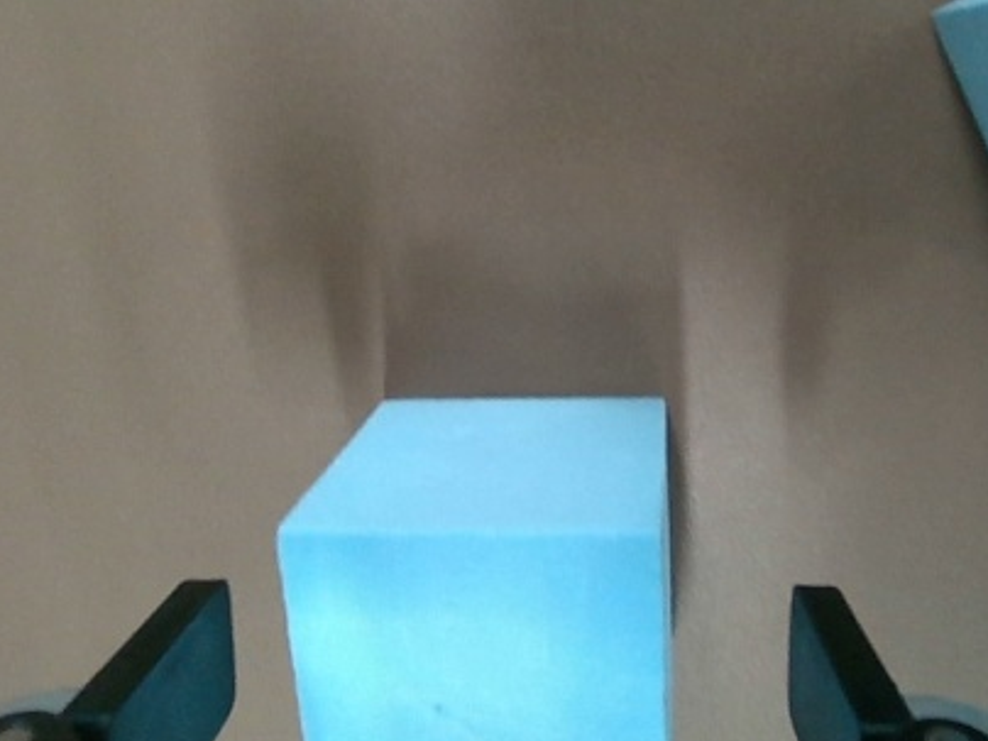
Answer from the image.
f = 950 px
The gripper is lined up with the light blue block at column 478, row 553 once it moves 0.1 inches to the left and 0.9 inches up.
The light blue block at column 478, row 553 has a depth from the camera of 5.7 inches.
